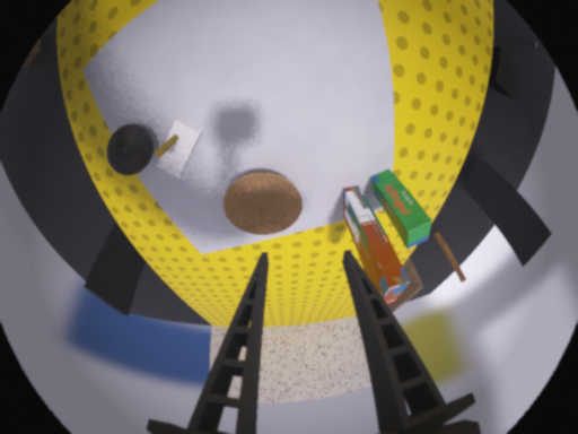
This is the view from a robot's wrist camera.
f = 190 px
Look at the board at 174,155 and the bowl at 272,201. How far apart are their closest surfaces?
6 centimetres
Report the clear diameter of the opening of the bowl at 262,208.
9 centimetres
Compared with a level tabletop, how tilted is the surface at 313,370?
90°
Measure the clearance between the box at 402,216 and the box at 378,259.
2 centimetres
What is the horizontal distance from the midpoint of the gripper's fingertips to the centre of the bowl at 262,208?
5 centimetres
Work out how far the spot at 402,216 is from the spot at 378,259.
6 centimetres
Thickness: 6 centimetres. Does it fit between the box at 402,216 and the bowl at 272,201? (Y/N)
Y
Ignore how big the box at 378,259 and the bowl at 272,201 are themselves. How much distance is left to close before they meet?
6 centimetres
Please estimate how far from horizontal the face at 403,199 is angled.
90°
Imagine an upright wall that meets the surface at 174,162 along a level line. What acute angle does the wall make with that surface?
90°
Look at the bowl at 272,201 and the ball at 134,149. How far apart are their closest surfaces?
9 centimetres
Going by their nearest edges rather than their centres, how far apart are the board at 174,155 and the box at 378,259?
18 centimetres
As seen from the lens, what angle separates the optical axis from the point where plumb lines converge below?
44°
